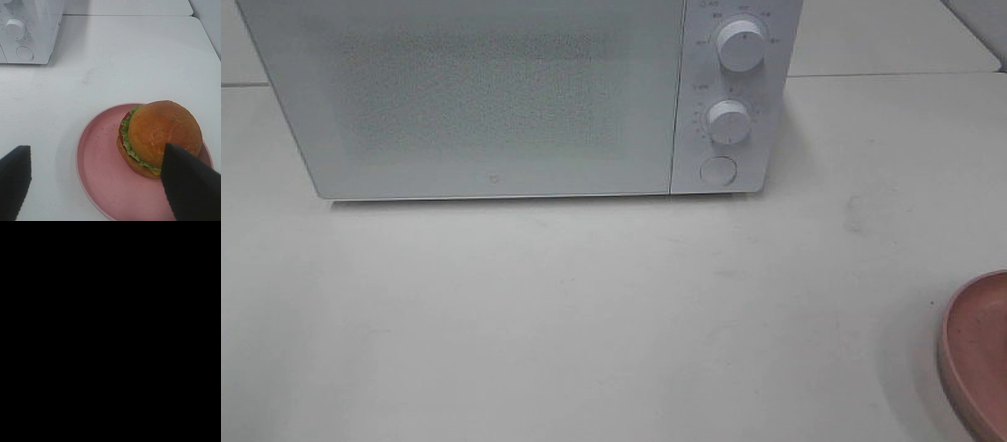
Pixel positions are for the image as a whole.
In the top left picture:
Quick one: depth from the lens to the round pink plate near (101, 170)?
373 mm or so.

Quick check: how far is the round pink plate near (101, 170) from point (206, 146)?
176 mm

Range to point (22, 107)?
I'd say 451 mm.

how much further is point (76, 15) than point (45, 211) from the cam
339 mm more distance.

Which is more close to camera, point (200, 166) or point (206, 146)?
Point (200, 166), by the look of it.

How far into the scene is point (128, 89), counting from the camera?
Somewhere near 493 mm.

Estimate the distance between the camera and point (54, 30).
Point (54, 30) sits about 546 mm away.

